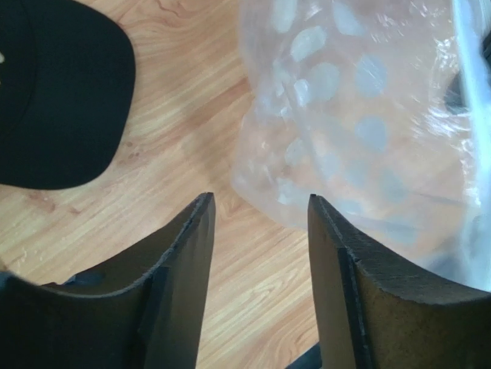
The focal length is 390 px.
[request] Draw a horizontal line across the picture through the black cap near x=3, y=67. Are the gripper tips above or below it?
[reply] The gripper tips appear below the black cap near x=3, y=67 in the picture.
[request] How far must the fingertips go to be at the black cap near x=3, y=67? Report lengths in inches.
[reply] The separation between the fingertips and the black cap near x=3, y=67 measures 9.7 in.
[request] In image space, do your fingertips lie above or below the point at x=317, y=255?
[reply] The fingertips appear above the point at x=317, y=255 in the picture.
